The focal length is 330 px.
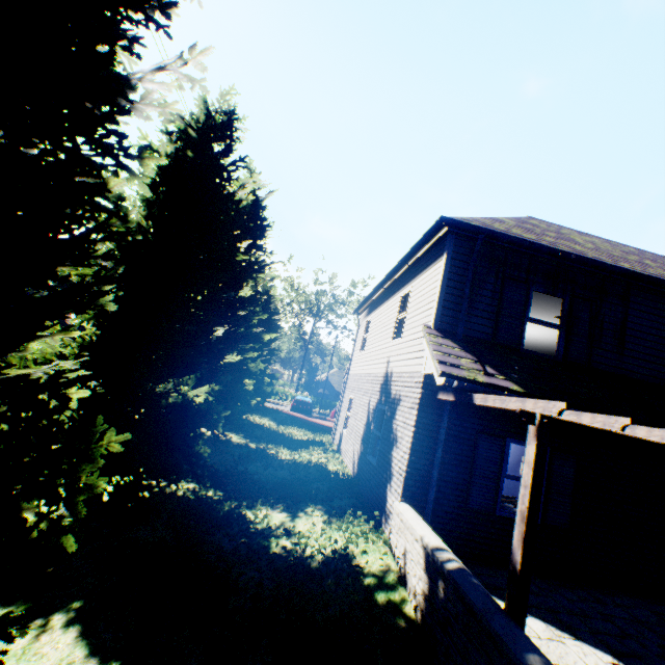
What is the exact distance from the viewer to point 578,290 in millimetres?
7859

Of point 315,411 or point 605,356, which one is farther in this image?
point 315,411

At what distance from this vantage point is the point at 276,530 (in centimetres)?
701

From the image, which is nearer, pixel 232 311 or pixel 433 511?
pixel 433 511

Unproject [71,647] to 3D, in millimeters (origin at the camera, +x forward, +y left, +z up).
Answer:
(4191, 3294, -3975)

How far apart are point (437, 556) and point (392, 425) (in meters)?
3.66

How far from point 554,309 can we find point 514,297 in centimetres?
414

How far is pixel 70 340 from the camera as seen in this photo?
319 inches

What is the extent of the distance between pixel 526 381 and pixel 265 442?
38.5 ft

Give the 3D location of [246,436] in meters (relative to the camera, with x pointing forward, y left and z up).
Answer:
(15.67, 4.04, -4.92)

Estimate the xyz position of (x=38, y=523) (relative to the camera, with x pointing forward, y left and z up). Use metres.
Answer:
(2.90, 2.56, -1.67)

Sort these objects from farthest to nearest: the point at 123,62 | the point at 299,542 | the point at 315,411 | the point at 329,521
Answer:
1. the point at 315,411
2. the point at 329,521
3. the point at 299,542
4. the point at 123,62

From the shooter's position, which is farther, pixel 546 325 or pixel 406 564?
pixel 546 325

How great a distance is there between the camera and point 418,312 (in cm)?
852

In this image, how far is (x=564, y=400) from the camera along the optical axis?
20.1ft

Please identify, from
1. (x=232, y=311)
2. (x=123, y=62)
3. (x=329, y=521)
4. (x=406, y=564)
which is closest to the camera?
(x=123, y=62)

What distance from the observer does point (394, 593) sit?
540 cm

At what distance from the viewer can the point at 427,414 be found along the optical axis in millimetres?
7051

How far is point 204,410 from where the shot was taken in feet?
26.8

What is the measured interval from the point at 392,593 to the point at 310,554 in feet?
5.14

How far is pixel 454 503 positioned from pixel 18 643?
23.1ft

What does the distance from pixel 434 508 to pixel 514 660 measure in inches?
149

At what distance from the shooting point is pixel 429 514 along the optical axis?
6.66m
